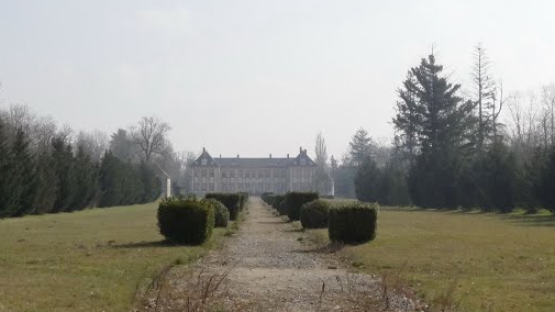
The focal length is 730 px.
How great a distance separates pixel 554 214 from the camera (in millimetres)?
45929

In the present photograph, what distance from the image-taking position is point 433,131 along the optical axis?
2699 inches

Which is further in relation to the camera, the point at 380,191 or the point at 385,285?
the point at 380,191

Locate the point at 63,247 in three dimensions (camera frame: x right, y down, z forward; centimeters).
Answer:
(-623, 267, 2084)

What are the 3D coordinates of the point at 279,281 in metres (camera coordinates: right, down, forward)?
(0.03, 2.44, 14.29)

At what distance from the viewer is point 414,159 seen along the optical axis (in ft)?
229

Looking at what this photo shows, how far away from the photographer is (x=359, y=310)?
1109 centimetres

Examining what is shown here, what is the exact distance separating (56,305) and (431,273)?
8.03 m

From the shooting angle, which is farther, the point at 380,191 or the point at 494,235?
the point at 380,191

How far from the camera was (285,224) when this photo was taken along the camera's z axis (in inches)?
1432

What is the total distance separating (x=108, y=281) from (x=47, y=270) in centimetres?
232

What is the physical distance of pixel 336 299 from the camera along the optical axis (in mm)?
12255

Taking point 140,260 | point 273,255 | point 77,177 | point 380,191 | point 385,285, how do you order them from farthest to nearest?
point 380,191, point 77,177, point 273,255, point 140,260, point 385,285

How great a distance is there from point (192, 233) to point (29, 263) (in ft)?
20.2

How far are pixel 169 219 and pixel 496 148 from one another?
38.3 meters

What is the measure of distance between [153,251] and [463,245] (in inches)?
360

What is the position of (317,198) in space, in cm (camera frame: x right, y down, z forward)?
(181, 196, 3425)

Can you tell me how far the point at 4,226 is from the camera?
33.1 m

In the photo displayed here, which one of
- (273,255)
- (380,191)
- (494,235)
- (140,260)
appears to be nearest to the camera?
(140,260)

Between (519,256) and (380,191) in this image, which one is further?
(380,191)

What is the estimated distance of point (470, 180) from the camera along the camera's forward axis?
58030mm

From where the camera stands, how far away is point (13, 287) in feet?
40.6

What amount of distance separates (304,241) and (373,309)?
14.3 metres
